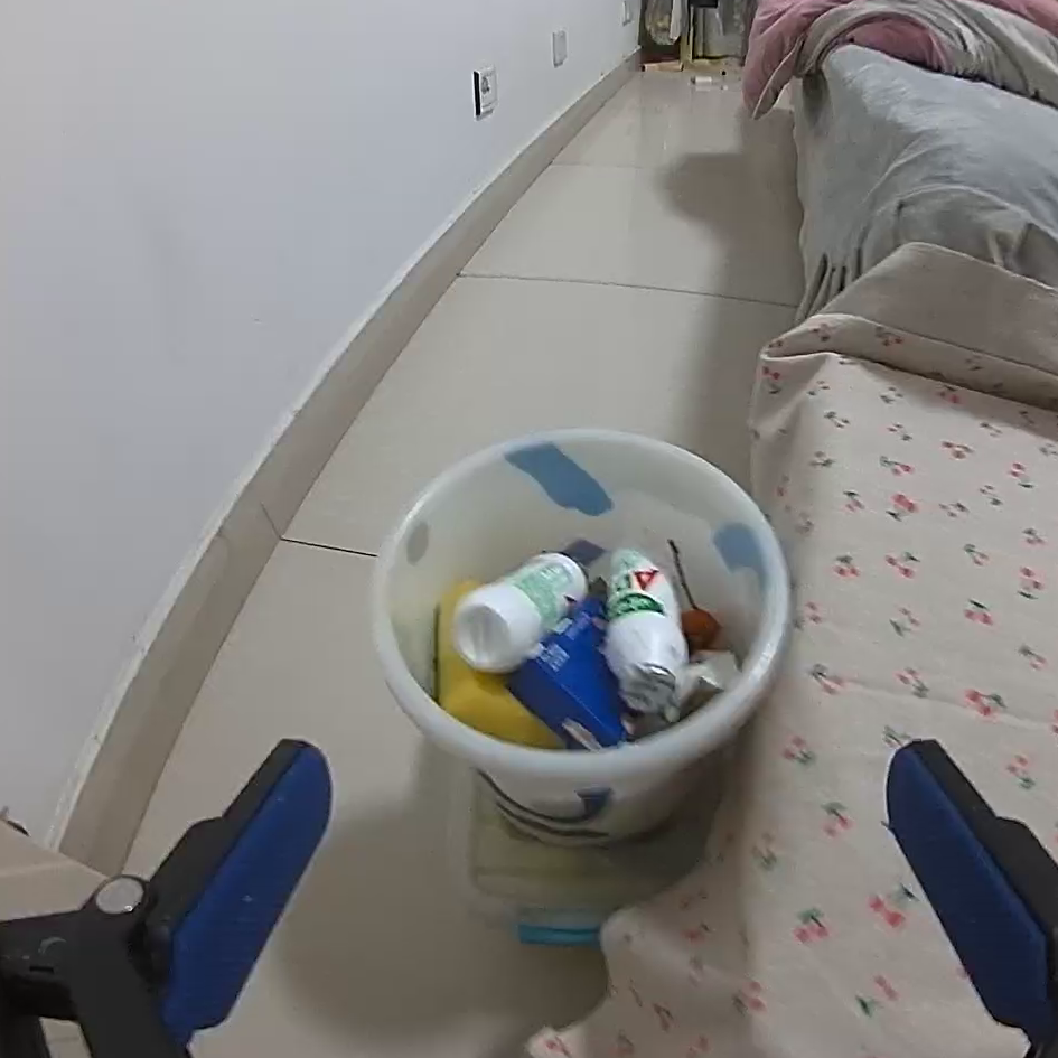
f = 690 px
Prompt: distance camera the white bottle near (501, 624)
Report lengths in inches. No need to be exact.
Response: 11

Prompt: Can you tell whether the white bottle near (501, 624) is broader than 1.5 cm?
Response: yes

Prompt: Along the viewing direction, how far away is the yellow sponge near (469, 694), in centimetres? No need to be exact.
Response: 29

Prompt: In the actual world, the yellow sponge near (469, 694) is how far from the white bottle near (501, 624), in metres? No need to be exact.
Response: 0.04

